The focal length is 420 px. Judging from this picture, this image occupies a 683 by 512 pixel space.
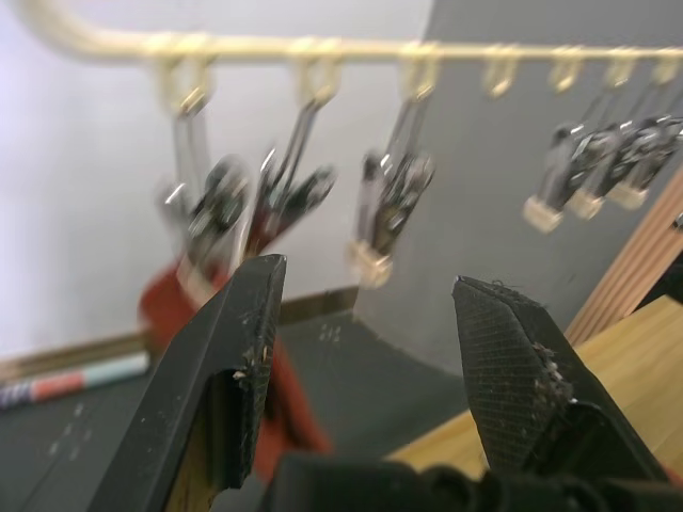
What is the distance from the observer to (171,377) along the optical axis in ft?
0.209

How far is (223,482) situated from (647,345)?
20.65 inches

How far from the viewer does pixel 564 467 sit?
6.5cm

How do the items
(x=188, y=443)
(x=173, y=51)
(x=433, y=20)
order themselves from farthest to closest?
(x=433, y=20) → (x=173, y=51) → (x=188, y=443)

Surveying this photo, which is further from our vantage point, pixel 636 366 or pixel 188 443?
pixel 636 366

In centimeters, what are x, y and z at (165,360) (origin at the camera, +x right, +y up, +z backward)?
(-2.8, -1.7, -6.8)

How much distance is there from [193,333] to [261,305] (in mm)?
12

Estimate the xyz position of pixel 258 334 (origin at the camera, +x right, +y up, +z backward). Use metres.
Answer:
(-0.013, -0.013, -0.069)

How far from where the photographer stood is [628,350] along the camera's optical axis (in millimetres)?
445

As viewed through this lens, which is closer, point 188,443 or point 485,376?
point 188,443

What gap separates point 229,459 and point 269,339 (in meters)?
0.020

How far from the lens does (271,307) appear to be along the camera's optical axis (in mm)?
78

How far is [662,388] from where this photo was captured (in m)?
0.404

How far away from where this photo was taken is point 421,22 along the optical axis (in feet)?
2.615

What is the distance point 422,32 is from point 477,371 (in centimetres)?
86.0

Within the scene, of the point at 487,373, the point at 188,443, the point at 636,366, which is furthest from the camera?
the point at 636,366

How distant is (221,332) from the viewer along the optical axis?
0.069 meters

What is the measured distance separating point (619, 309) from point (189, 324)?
23.51 inches

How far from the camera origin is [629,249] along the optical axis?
1.961 ft

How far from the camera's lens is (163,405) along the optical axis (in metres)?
0.059

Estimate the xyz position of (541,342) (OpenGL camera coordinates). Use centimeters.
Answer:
(3.5, -1.5, -7.2)

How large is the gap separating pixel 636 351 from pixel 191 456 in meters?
0.518

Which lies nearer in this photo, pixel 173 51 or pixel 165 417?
pixel 165 417
